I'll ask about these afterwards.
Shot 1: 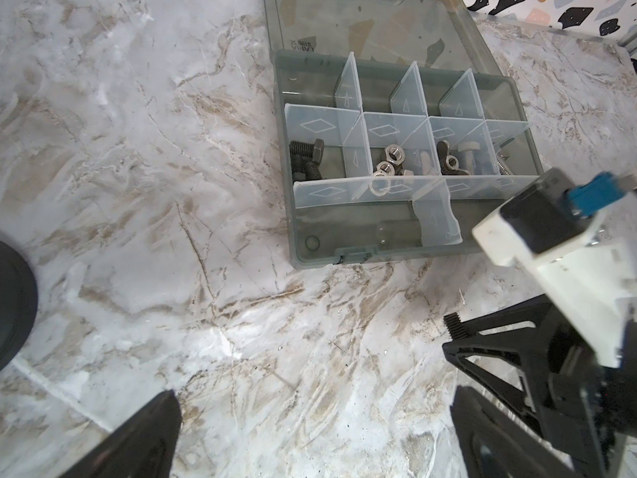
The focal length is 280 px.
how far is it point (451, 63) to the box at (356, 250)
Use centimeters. 33.2 centimeters
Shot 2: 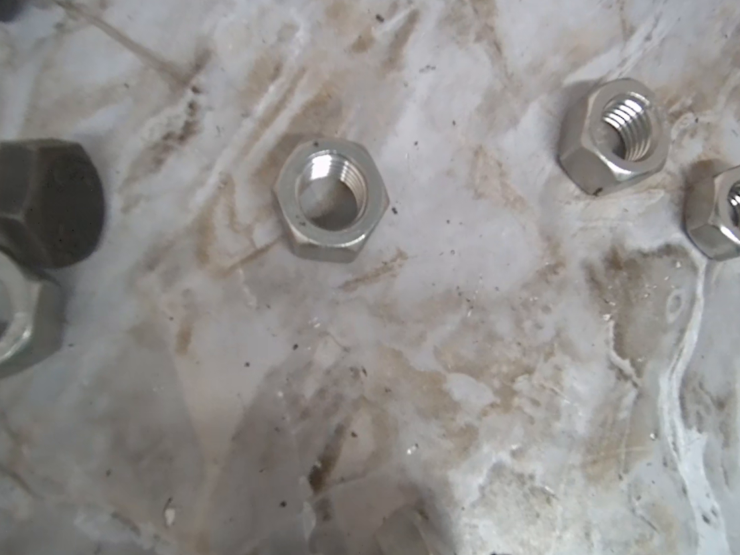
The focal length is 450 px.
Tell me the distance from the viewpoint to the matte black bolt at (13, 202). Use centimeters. 8.1 centimeters
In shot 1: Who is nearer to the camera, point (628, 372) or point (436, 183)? point (628, 372)
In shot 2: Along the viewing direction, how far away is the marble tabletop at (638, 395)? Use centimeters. 11.9 centimeters
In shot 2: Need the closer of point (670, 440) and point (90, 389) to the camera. point (90, 389)
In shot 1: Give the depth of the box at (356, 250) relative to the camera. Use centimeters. 23.3 centimeters
